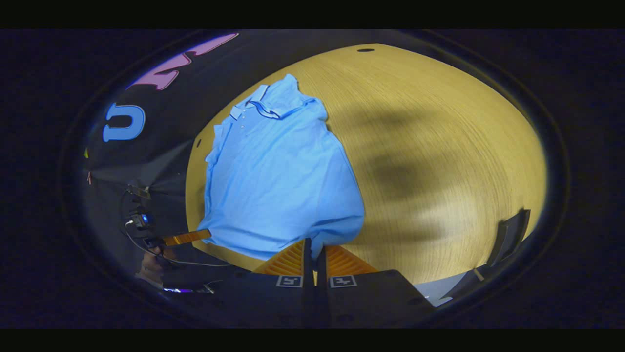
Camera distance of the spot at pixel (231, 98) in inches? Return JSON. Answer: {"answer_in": 19.5}
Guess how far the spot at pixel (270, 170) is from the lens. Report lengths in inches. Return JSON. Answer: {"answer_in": 10.0}
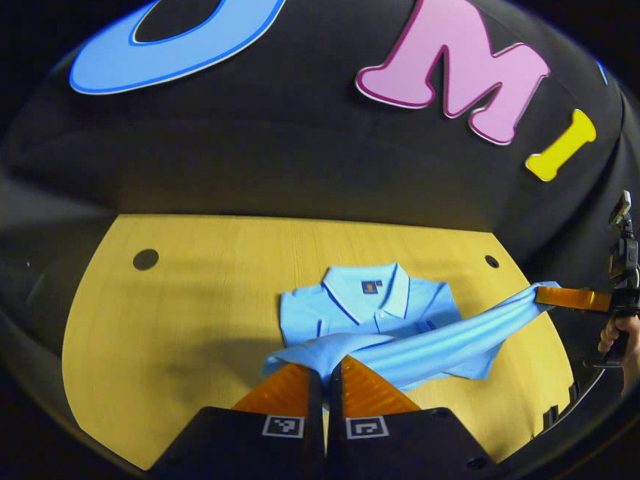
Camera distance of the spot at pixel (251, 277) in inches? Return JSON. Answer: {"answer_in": 15.1}
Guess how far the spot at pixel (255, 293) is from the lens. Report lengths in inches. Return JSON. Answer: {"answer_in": 14.2}
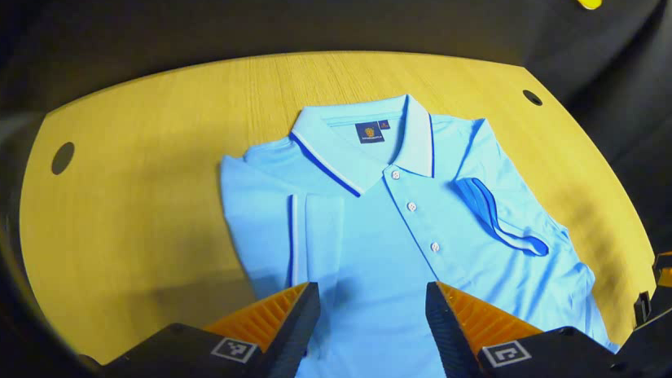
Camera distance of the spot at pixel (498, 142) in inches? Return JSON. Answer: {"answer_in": 11.3}
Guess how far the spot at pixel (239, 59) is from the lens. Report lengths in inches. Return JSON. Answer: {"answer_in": 12.6}
